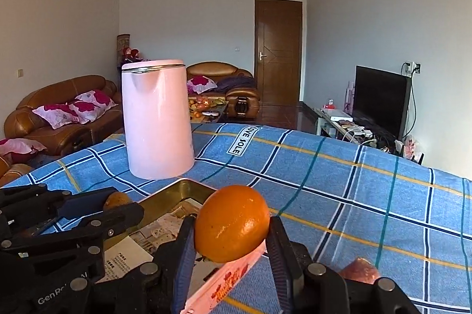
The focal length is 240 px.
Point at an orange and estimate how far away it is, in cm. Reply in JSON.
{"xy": [232, 220], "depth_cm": 10.5}
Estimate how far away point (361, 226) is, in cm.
30.0
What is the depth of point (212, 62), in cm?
380.0
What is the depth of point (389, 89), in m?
1.349
